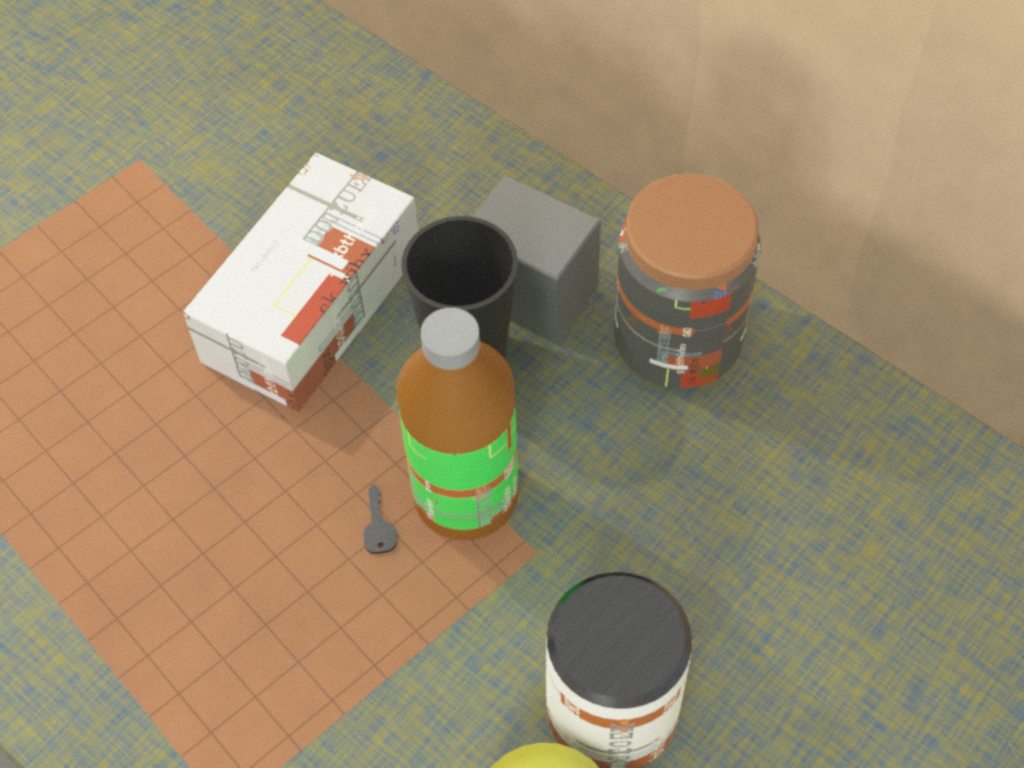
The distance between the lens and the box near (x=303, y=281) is 96.5 cm.
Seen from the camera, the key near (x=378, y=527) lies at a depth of 93.7 cm.
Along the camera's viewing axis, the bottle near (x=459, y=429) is 82.6 cm out.
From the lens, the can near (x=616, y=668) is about 77.4 cm away.
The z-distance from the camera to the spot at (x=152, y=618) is 91.2 cm.
